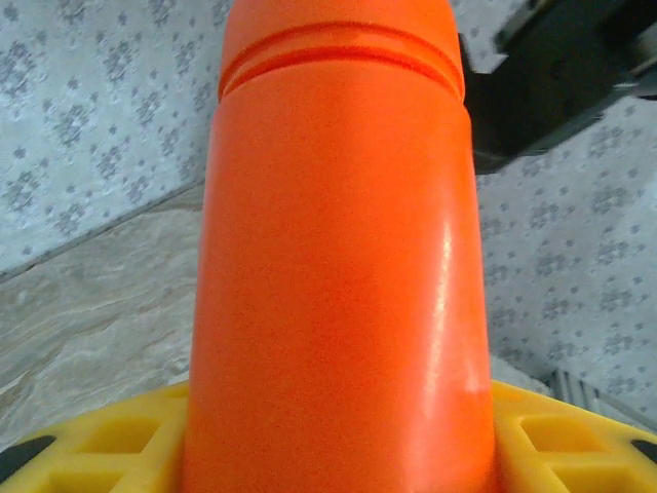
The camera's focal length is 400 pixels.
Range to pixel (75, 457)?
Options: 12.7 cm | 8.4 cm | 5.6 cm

5.6 cm

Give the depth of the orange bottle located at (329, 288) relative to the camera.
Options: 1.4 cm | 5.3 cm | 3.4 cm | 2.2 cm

5.3 cm

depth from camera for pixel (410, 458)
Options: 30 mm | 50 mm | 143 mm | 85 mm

50 mm

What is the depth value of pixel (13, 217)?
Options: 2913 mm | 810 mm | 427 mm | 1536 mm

427 mm

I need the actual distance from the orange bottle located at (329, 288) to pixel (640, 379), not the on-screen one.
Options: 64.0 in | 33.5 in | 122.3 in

33.5 in

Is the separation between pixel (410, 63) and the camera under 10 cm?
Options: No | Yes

Yes

